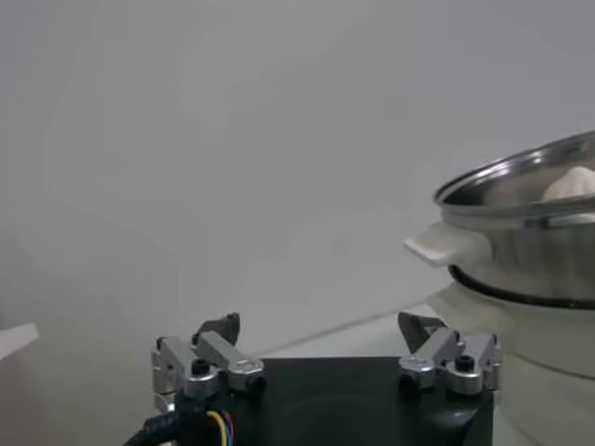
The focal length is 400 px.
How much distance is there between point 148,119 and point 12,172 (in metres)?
0.237

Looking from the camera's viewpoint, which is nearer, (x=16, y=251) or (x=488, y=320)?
(x=488, y=320)

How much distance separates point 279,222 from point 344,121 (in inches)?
7.58

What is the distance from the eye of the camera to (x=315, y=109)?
2.066 feet

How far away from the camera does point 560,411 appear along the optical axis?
0.941ft

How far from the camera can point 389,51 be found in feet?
2.028

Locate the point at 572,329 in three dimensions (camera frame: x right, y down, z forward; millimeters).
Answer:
(181, 70, 258)

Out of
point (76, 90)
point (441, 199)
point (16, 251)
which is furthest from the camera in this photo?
point (16, 251)

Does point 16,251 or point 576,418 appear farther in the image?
point 16,251

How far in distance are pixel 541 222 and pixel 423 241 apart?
0.101 meters

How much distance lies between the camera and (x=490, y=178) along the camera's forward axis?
451 mm

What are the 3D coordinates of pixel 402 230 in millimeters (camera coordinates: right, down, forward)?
(177, 13, 666)

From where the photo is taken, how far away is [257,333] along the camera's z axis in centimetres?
69.1

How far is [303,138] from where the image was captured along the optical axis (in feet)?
2.089

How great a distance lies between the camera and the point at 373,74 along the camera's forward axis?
0.623 metres

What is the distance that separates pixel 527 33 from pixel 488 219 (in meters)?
0.498

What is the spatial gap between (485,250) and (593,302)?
0.073 metres

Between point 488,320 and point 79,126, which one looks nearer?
point 488,320

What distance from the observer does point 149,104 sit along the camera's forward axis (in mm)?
622

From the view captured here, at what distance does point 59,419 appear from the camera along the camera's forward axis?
715 millimetres

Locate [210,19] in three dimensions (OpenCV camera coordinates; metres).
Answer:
(-0.132, -0.308, 0.604)

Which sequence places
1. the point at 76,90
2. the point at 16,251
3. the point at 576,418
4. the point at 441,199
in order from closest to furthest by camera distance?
the point at 576,418 → the point at 441,199 → the point at 76,90 → the point at 16,251

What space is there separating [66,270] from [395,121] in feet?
1.962
